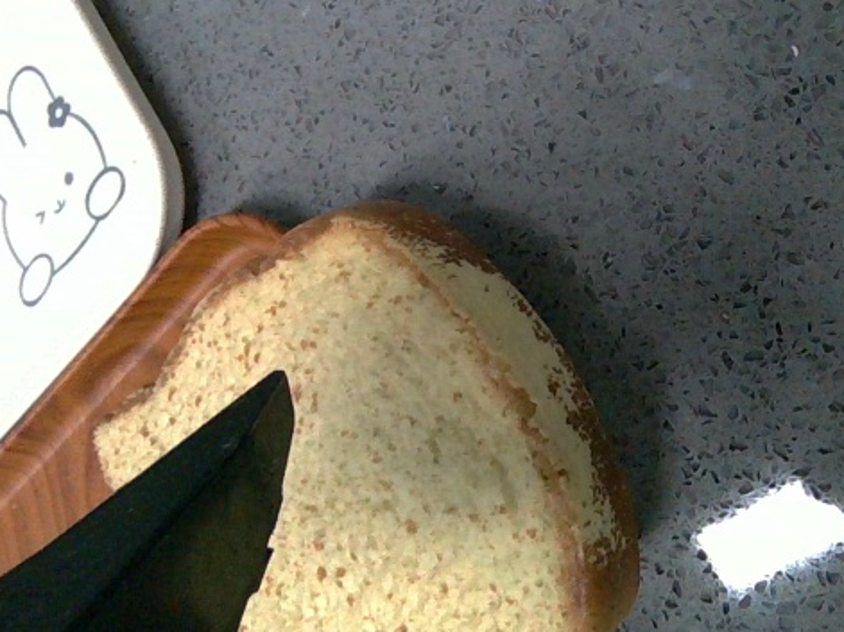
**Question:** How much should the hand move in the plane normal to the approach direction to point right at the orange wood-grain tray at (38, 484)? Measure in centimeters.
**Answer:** left: 17.2 centimeters, down: 13.0 centimeters

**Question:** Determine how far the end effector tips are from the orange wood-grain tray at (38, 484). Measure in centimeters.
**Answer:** about 23.4 centimeters

